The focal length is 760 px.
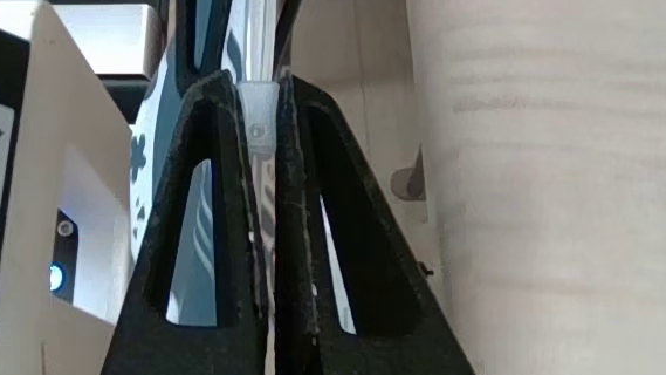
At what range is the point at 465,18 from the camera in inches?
12.93

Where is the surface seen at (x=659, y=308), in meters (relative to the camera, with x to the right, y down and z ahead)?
(0.108, 0.040, 0.285)

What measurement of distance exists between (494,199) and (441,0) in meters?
0.094

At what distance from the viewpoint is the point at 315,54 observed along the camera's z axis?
1340mm

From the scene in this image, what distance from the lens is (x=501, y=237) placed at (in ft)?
0.966

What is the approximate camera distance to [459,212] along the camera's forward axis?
0.298 m

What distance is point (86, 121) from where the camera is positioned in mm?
313

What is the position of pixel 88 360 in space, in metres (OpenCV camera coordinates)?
(-0.108, 0.077, 0.327)

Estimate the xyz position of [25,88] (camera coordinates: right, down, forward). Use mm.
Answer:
(-101, -32, 234)

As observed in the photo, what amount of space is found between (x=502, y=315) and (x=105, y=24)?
0.346m

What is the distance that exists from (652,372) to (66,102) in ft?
0.739

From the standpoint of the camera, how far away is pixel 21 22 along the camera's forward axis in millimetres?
242

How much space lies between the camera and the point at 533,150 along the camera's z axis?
0.306 m

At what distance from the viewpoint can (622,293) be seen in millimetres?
287

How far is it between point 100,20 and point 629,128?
34.8 cm

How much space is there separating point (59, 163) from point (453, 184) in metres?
0.150

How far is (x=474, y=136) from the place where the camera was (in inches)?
12.14
